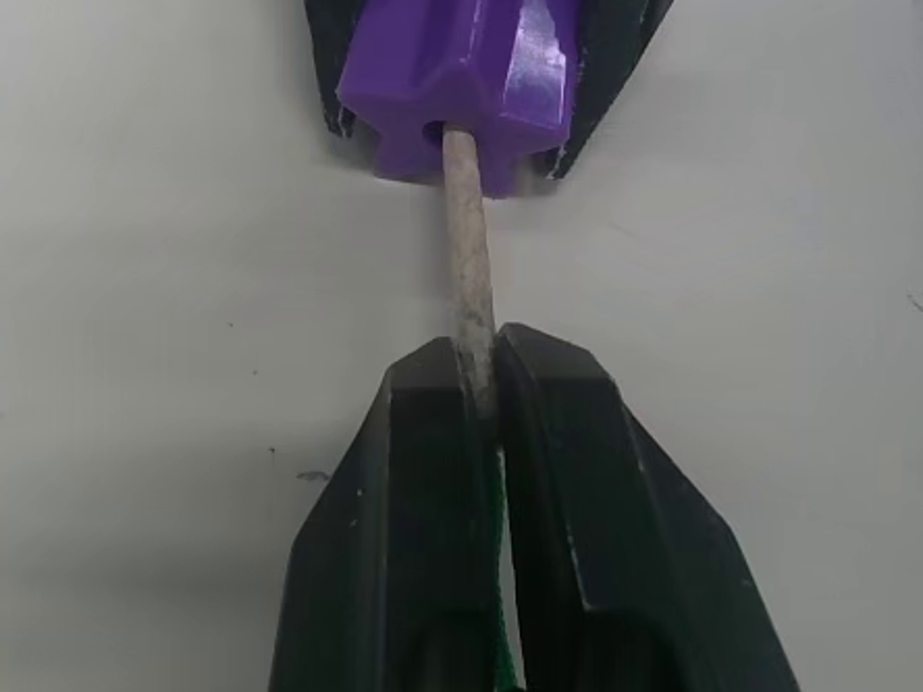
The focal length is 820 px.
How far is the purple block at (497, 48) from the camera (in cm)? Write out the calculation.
Real span ≈ 3.2 cm
Edges: (358, 22), (579, 64)
Span in pixels = √((579 - 358)² + (64 - 22)²) = 225 px
Distance = focal length · real span / span in pixels = 820 · 3.2 / 225 = 11.7 cm
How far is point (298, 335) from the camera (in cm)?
12.1
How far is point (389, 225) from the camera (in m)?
0.13
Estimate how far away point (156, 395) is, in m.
0.12
